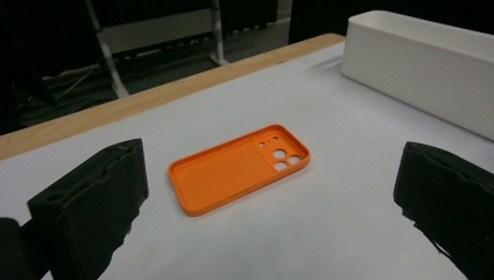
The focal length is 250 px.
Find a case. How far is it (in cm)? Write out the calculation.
Pixel: (239, 168)
Endpoints: (176, 193), (298, 140)
Apparent size = √((298 - 176)² + (193 - 140)²) = 133 px
Real size ≈ 15.3 cm
Depth = focal length × real size / apparent size = 250 × 15.3 / 133 = 28.8 cm
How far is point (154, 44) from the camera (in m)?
2.057
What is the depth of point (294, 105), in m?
0.386
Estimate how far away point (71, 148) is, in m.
0.313
